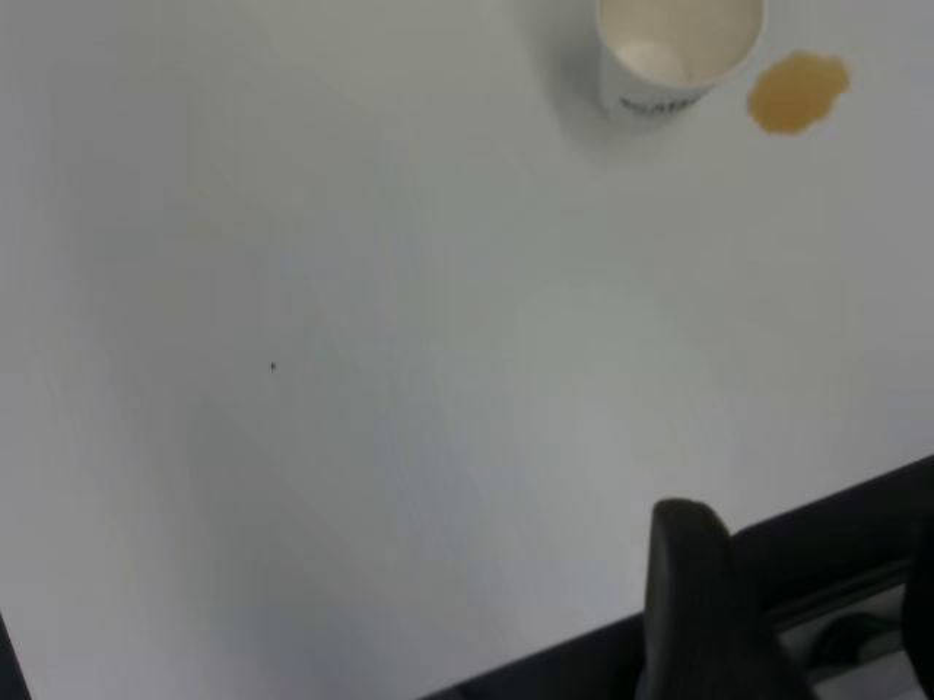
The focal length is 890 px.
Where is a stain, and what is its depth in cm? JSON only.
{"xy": [797, 92], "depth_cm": 58.8}
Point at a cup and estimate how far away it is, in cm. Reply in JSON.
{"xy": [674, 51], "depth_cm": 58.2}
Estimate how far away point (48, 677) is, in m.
0.549
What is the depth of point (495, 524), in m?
0.558
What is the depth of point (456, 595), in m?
0.553
